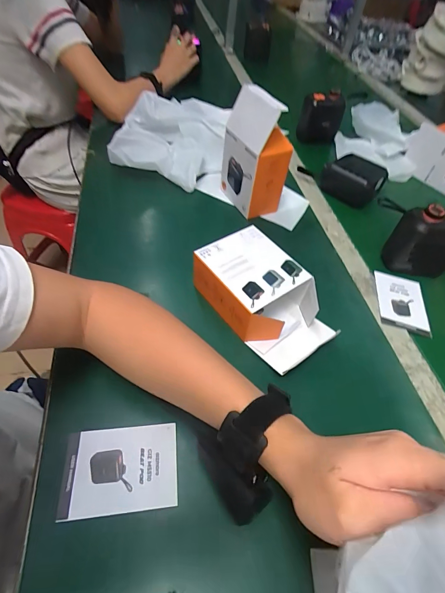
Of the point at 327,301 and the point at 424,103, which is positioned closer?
the point at 327,301

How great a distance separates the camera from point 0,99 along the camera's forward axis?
73.5 cm

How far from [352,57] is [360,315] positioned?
1.188 metres

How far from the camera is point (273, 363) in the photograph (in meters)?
0.351

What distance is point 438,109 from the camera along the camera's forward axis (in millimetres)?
1070

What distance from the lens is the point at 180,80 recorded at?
3.079 feet

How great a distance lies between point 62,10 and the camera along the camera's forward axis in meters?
0.628

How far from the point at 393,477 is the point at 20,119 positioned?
994 mm

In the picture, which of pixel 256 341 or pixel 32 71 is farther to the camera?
pixel 32 71

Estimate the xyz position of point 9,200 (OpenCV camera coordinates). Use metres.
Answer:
(-0.668, -0.300, 0.984)

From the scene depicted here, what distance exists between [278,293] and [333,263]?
180 mm

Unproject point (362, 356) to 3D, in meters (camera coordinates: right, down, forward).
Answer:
(0.171, 0.073, 0.381)

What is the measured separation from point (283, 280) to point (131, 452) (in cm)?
23.9

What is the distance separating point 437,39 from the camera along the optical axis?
0.823 meters

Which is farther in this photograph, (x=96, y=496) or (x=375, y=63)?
(x=375, y=63)

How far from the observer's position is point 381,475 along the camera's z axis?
170 mm

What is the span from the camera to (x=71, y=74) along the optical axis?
26.61 inches

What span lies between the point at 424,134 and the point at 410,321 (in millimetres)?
459

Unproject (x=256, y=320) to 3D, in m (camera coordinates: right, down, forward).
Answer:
(0.037, 0.026, 0.342)

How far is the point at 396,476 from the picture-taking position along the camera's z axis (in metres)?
0.167

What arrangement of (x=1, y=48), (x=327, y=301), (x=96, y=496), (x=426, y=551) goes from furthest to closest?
1. (x=1, y=48)
2. (x=327, y=301)
3. (x=96, y=496)
4. (x=426, y=551)

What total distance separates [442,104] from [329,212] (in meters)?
0.887

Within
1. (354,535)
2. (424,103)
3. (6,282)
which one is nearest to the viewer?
(354,535)
